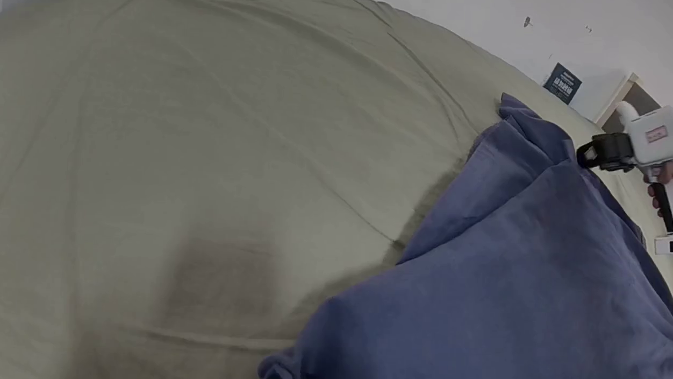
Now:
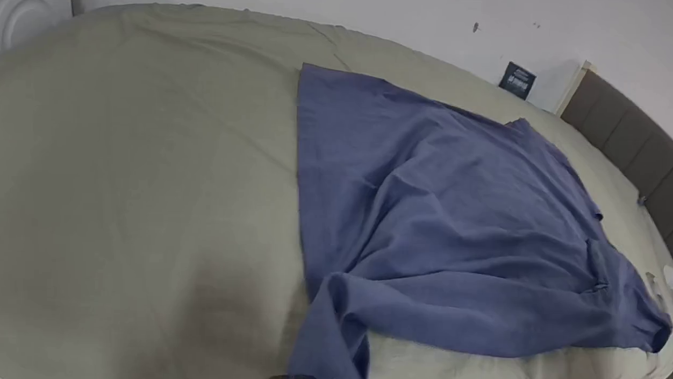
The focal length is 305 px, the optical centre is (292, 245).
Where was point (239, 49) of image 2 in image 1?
[273, 17]
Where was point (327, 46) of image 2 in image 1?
[377, 24]
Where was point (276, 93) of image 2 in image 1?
[329, 83]
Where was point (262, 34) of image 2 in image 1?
[298, 2]
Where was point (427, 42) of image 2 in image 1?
[474, 31]
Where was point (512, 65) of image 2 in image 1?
[559, 67]
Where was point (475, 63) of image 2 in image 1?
[521, 60]
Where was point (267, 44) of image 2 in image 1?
[308, 15]
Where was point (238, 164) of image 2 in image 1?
[286, 216]
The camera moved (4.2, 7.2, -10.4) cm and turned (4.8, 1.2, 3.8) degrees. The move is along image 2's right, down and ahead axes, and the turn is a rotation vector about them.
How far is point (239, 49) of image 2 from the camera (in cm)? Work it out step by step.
In image 1: (273, 17)
Lens distortion: too large to triangulate
Estimated depth ~ 47.6 cm
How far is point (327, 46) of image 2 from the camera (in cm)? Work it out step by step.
In image 1: (377, 24)
Lens distortion: too large to triangulate
Estimated depth ~ 60.2 cm
